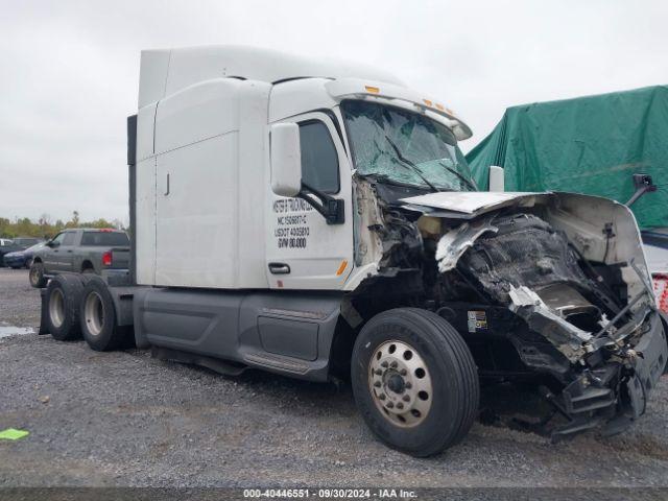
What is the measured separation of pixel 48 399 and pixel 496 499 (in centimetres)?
417

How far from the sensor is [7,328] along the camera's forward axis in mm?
10102

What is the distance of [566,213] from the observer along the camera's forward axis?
5.02m

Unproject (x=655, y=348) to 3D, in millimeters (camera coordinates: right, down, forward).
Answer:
(2252, 682, 3963)

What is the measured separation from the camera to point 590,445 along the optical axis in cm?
426

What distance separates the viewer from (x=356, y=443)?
169 inches

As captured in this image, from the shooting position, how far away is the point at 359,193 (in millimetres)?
4680

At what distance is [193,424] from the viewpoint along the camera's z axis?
472 centimetres

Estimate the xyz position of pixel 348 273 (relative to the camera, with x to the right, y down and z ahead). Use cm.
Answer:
(12, 20, 472)

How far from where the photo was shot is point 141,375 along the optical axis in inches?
253

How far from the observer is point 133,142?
728cm

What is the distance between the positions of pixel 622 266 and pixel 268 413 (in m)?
3.28

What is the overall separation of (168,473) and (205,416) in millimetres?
1215

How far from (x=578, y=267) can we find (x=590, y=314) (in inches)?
18.9

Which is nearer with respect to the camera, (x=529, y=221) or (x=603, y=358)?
(x=603, y=358)

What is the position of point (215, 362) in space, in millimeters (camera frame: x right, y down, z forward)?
(-1284, 1217, 6145)

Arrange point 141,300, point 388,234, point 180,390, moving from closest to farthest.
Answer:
1. point 388,234
2. point 180,390
3. point 141,300

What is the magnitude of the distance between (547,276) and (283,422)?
2.46 meters

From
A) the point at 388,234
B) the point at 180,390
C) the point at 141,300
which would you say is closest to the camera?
the point at 388,234

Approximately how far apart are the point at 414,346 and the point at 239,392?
2.45m

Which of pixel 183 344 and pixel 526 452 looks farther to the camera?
pixel 183 344

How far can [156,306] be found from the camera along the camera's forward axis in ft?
21.7
